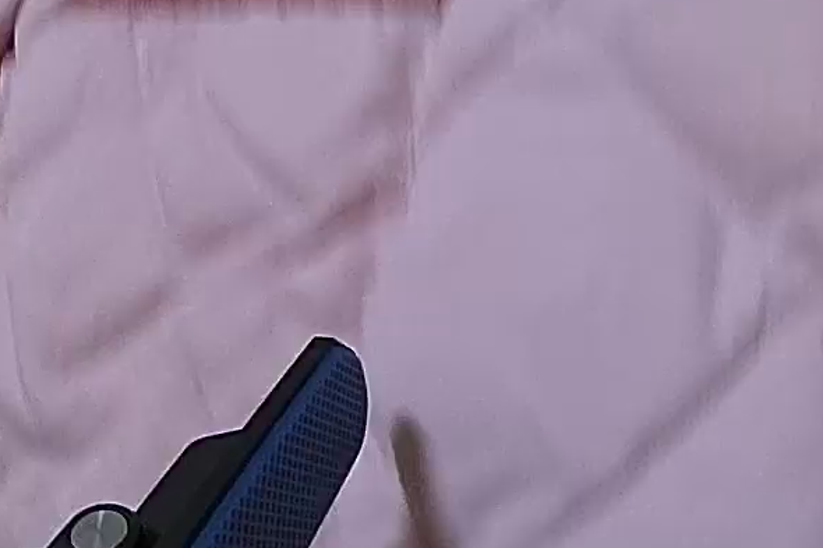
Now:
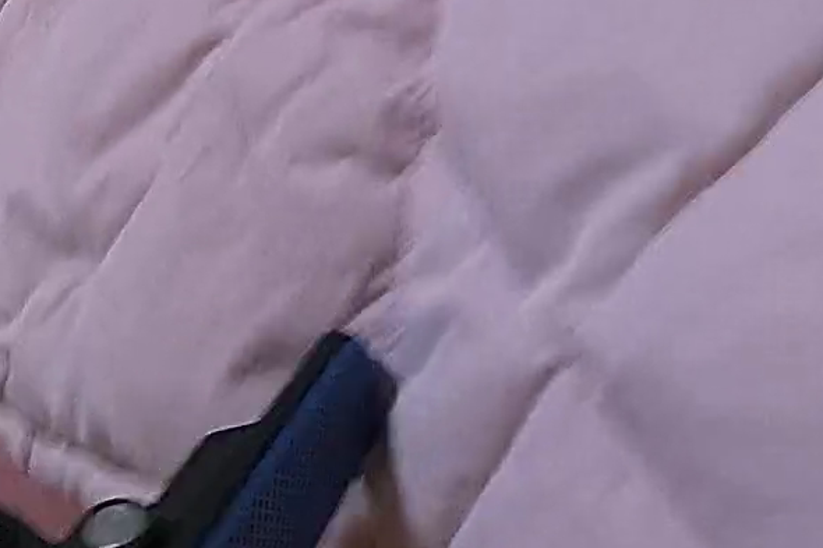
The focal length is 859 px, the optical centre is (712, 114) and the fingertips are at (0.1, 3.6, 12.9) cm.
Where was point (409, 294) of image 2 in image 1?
[350, 544]
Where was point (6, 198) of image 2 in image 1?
out of view
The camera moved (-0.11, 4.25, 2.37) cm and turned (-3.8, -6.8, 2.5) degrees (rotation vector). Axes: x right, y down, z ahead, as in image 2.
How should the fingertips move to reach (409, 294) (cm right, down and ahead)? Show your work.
Same point in image 1: (350, 544)
Lens distortion: too large to triangulate
Depth by eye ≈ 11.2 cm
Right of the camera ≈ -4.2 cm
Down from the camera ≈ 2.5 cm
From the fingertips = (right, down, depth) − fingertips = (-4.2, 2.5, 11.2) − (0.1, 3.6, 12.9) = (-4.3, -1.1, -1.7) cm
Is that point where the fingertips would close? maybe
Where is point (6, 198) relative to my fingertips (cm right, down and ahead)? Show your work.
Same point in image 1: out of view, so can't triangulate
Depth by eye ≈ 14.0 cm
Right of the camera ≈ -15.5 cm
Down from the camera ≈ 1.8 cm
From the fingertips = (right, down, depth) − fingertips = (-15.5, 1.8, 14.0) − (0.1, 3.6, 12.9) = (-15.6, -1.8, 1.1) cm
Is that point where the fingertips would close? no
